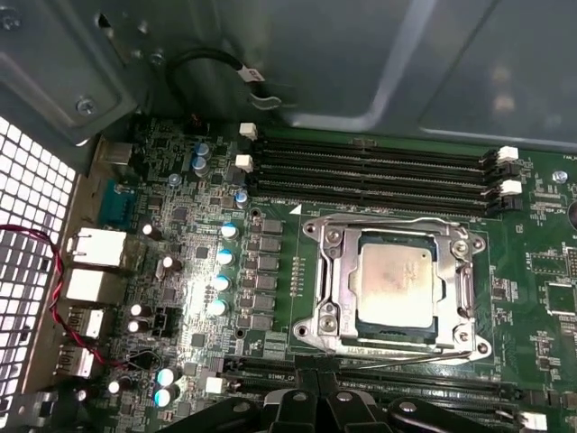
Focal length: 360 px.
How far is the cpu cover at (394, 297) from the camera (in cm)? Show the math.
Real size ≈ 7.4 cm
Opposite edges: (390, 358), (401, 220)
Apparent size = √((401 − 390)² + (358 − 220)²) = 138 px
Depth = focal length × real size / apparent size = 360 × 7.4 / 138 = 19.3 cm
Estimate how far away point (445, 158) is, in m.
0.210
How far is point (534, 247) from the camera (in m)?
0.200
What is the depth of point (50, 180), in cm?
15.4
